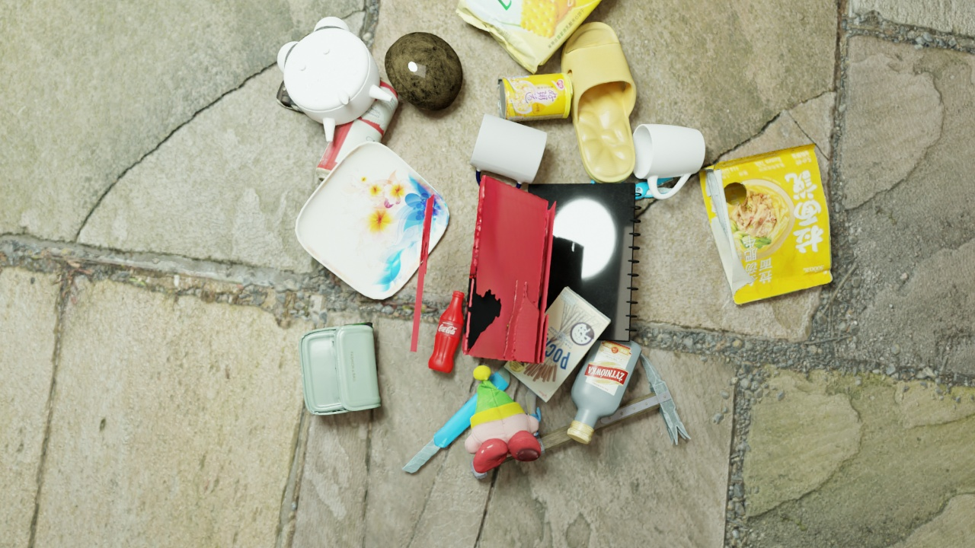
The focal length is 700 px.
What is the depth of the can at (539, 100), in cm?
105.5
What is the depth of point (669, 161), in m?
1.018
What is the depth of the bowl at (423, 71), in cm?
102.3
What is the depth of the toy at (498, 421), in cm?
98.2
